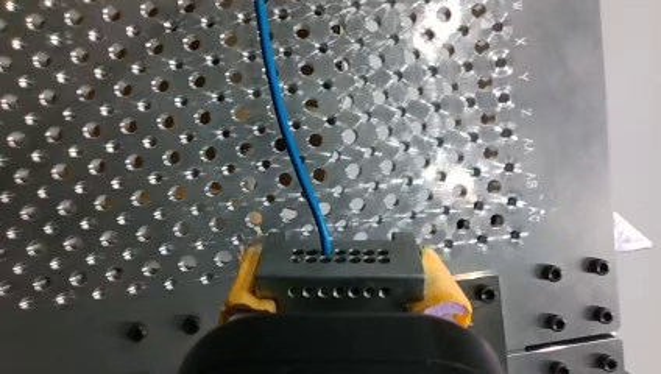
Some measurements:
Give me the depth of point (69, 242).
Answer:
Approx. 0.261 m.
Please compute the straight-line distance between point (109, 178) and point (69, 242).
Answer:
Approx. 0.042 m.
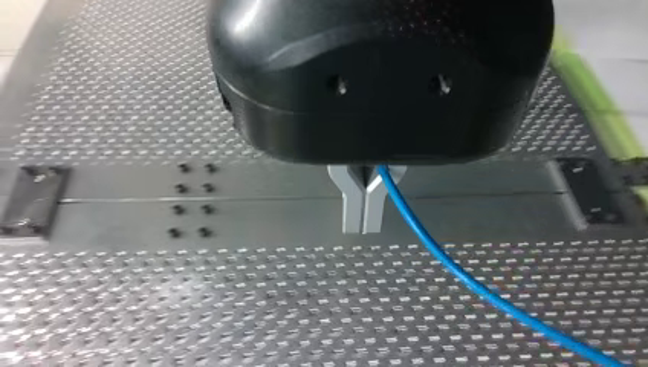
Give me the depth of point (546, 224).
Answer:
Approx. 0.519 m.
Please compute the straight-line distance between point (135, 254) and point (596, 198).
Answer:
Approx. 0.514 m.
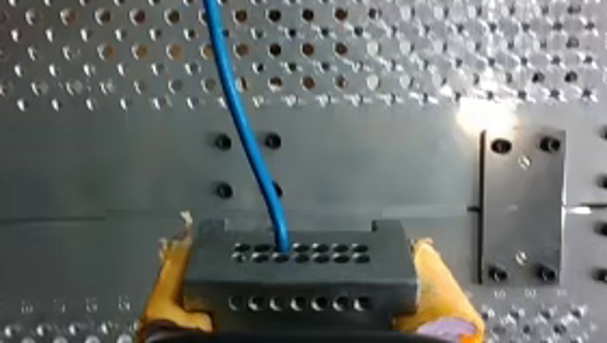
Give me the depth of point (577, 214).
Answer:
Approx. 0.415 m.
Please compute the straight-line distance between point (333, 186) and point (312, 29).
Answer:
Approx. 0.097 m.
